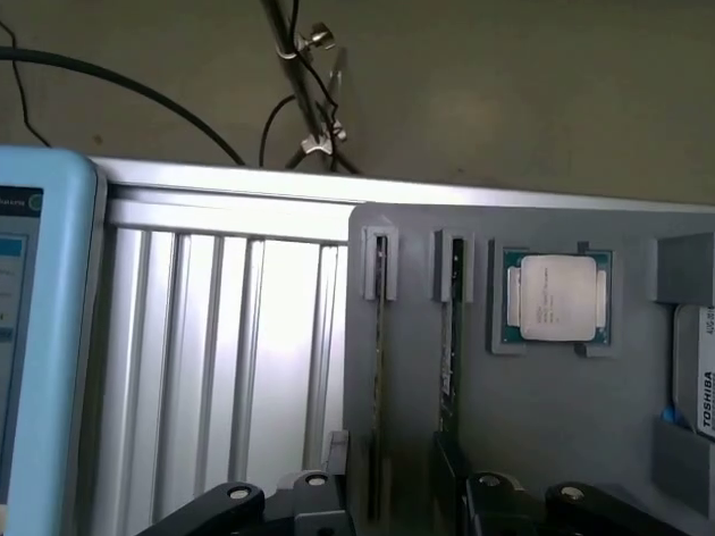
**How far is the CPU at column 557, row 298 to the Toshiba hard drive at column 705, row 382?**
73 mm

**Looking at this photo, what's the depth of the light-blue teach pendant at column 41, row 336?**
204 mm

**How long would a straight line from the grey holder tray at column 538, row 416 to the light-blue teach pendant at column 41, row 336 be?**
245 mm

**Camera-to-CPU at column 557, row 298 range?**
218 mm

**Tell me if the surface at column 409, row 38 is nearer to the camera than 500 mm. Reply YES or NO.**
NO

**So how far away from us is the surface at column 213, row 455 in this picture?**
240 mm

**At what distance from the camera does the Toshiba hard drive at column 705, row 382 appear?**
201 mm

